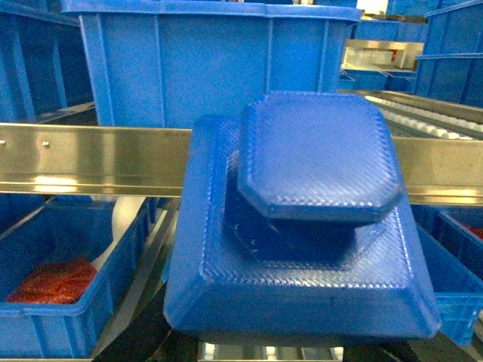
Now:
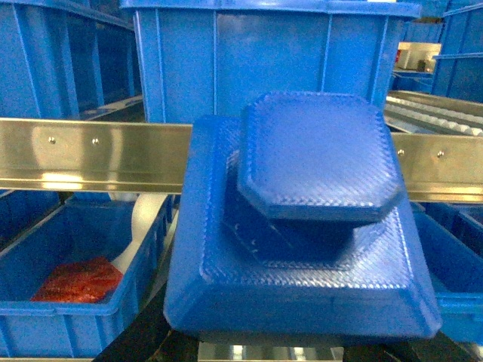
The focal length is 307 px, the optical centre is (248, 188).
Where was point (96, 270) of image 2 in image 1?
[74, 270]
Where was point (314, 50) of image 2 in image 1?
[258, 53]
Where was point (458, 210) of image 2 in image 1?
[438, 211]
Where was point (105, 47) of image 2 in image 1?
[67, 49]
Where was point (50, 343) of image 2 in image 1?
[19, 344]
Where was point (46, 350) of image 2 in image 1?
[15, 351]
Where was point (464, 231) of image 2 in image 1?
[444, 230]
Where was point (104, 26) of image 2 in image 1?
[65, 29]
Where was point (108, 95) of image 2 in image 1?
[72, 97]
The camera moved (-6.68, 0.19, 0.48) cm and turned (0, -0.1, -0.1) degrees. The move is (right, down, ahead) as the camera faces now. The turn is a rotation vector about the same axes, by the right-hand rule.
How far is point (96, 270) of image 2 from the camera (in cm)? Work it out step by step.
Match in image 1: (74, 270)
Lens distortion: small
With the camera's turn undone = (74, 270) rotated by (0, 0.1, 0.1) degrees = (75, 270)
Shift in x = 75 - 96 = -21 px
Pixels from centre = 75 - 248 = -173 px
Depth = (focal length * move right - pixels from centre * move ahead) / shift = (307 * (-6.68) - (-173) * 0.48) / (-21) = (-2050.76 - (-83.04)) / (-21) = -1967.72 / (-21) = 93.7 cm
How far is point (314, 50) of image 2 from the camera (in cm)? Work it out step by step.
Match in image 1: (258, 53)
Lens distortion: small
With the camera's turn undone = (258, 53) rotated by (0, 0.1, 0.1) degrees = (259, 53)
Shift in x = 259 - 314 = -55 px
Pixels from centre = 259 - 248 = 11 px
Depth = (focal length * move right - pixels from centre * move ahead) / shift = (307 * (-6.68) - 11 * 0.48) / (-55) = (-2050.76 - 5.28) / (-55) = -2056.04 / (-55) = 37.4 cm
